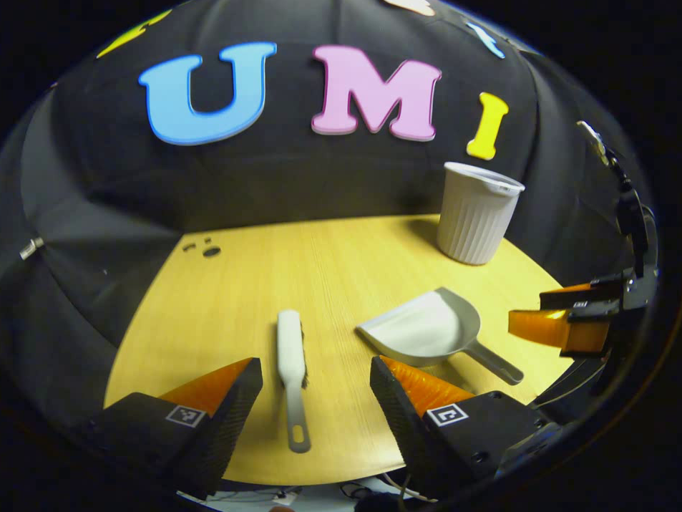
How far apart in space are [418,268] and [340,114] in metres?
0.400

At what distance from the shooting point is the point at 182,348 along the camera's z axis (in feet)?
0.794

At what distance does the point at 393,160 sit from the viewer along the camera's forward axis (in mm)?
525

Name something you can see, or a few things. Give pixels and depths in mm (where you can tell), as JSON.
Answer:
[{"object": "small white broom", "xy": [290, 356]}, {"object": "dustpan", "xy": [425, 328], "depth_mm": 324}, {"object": "wooden desktop", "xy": [318, 270], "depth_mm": 431}, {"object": "bin", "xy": [475, 213], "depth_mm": 408}]

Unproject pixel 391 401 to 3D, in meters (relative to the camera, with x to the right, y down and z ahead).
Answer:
(0.032, 0.093, 0.105)

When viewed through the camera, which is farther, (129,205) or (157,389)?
(129,205)

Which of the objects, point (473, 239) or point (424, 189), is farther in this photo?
point (424, 189)

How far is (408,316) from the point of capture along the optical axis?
34.3cm

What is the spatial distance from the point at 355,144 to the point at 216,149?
311 mm

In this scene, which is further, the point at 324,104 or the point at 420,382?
the point at 324,104

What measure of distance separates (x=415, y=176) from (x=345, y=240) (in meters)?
0.288

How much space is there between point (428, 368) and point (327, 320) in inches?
6.62

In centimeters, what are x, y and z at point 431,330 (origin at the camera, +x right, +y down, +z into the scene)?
(14.4, 12.8, 32.0)

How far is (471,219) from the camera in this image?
16.59 inches

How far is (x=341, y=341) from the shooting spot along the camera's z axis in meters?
0.294

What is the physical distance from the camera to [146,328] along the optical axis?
0.838 ft

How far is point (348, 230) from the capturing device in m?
0.589

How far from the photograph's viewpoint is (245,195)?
1.652 feet
